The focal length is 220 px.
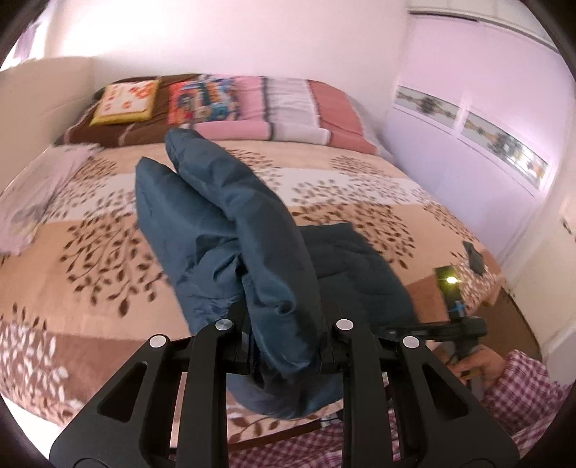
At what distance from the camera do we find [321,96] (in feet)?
4.379

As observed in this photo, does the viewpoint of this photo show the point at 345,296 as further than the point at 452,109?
No

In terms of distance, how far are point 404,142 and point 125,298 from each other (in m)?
2.223

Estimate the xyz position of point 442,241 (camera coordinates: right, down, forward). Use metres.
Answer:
(0.568, 0.035, 0.645)

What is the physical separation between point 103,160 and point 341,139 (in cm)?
122.4

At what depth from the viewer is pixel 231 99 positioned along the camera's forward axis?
0.987 meters

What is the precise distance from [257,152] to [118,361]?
860 millimetres

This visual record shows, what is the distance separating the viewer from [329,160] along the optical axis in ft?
3.212

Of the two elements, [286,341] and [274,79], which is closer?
[286,341]

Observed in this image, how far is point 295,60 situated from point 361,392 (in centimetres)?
179.3

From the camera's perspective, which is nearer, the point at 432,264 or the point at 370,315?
the point at 370,315

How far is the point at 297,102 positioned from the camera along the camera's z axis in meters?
1.212

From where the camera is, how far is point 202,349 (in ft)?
0.210

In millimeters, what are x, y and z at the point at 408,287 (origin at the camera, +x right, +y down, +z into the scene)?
(288, 131, 445)

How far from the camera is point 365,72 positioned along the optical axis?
4.902 ft

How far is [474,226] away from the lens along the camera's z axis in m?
1.213

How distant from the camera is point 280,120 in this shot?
1.115m

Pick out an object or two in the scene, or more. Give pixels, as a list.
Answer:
- bed (90, 252)
- lilac cloth (32, 202)
- jacket (230, 216)
